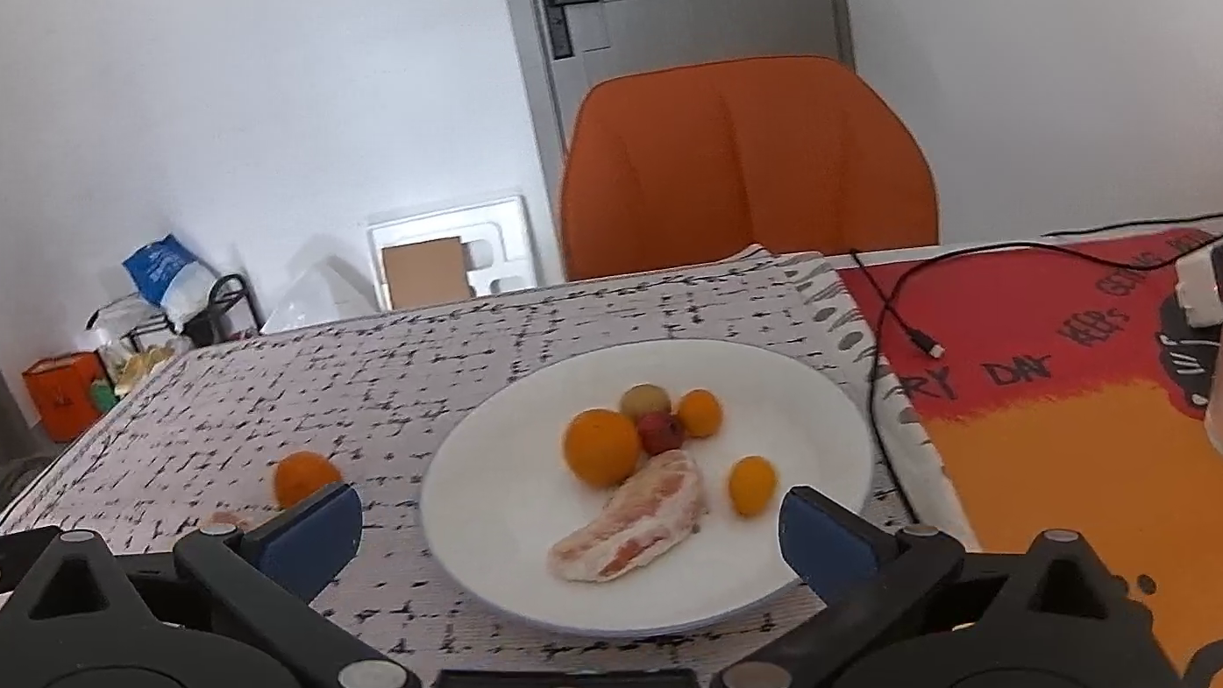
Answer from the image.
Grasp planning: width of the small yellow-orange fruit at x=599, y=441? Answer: Best guess: 4.0 cm.
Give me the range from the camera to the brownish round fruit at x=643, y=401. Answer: About 34.9 cm.
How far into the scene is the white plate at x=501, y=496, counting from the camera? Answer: Estimated at 32.1 cm.
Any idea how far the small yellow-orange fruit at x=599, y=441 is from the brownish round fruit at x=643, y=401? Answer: Best guess: 4.4 cm.
